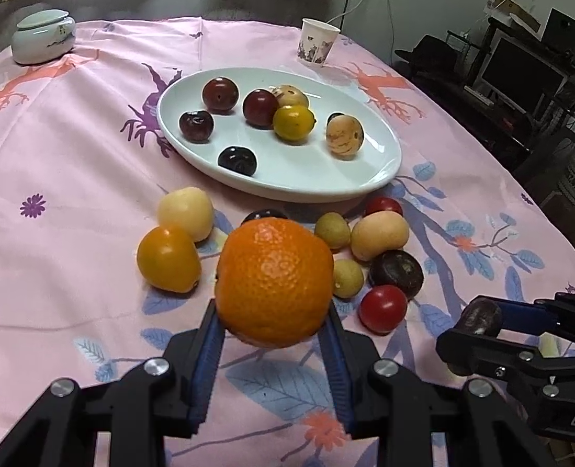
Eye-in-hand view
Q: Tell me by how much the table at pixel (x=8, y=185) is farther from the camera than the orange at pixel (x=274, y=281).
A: 10.7 cm.
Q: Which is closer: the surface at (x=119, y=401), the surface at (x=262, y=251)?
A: The surface at (x=119, y=401), by the look of it.
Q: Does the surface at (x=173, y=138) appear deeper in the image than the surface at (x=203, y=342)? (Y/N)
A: Y.
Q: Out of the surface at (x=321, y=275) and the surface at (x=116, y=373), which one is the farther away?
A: The surface at (x=116, y=373) is further away.
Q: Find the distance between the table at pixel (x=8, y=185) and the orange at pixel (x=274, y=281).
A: That's roughly 27.2 cm.
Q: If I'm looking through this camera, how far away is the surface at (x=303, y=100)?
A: Maybe 34.2 cm.
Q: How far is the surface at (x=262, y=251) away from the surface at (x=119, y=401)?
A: I'd say 6.1 cm.
